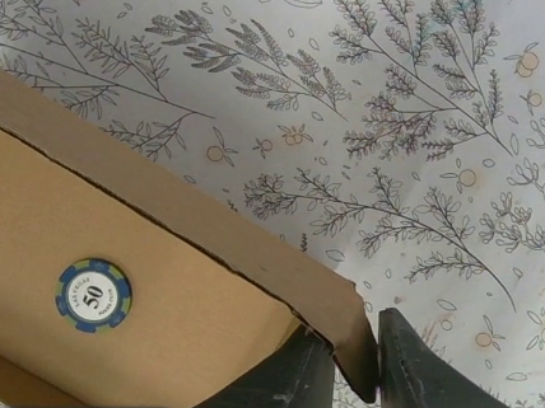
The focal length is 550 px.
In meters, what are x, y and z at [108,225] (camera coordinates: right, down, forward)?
(-0.085, 0.012, 0.311)

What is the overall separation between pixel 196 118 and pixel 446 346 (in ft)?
0.598

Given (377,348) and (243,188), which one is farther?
(243,188)

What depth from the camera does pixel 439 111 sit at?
287 millimetres

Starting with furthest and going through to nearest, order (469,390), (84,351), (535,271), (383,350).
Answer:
(84,351)
(535,271)
(383,350)
(469,390)

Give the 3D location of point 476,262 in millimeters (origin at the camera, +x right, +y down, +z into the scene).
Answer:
(111, 32, 286)

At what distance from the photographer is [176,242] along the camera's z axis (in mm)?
305

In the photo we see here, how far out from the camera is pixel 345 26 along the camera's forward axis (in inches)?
11.52

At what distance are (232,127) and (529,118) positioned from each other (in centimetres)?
15.8

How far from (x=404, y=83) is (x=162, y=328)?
0.610 feet

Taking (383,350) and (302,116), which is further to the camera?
(302,116)

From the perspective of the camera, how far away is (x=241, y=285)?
303 millimetres

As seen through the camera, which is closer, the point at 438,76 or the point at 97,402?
the point at 438,76

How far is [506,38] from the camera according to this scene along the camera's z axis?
28.2 cm

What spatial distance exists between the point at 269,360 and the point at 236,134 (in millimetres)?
211

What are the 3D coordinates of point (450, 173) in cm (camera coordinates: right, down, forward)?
(9.5, -1.7, 28.7)

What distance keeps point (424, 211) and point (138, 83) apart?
0.165 m

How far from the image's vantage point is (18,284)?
12.48 inches

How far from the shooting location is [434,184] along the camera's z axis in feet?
0.946

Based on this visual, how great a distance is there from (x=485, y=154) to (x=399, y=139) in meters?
0.047

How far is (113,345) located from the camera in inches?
12.31

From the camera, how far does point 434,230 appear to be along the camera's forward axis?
289 mm

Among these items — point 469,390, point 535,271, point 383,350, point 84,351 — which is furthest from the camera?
point 84,351
